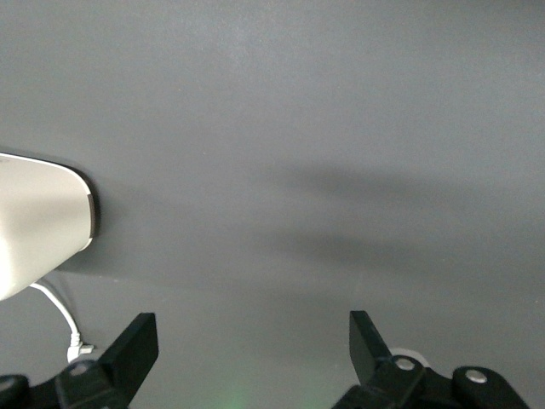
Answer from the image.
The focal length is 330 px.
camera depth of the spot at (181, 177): 0.463 metres.
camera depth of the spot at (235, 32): 0.395 metres.
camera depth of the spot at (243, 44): 0.399 metres.
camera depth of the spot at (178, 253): 0.504 metres.
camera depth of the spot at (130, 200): 0.481 metres.
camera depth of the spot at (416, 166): 0.430 metres.
